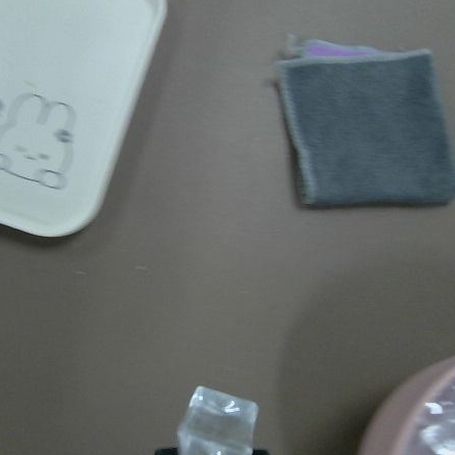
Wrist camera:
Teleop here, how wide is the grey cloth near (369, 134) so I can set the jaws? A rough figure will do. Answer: about 123 mm
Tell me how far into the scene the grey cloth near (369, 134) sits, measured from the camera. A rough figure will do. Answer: about 359 mm
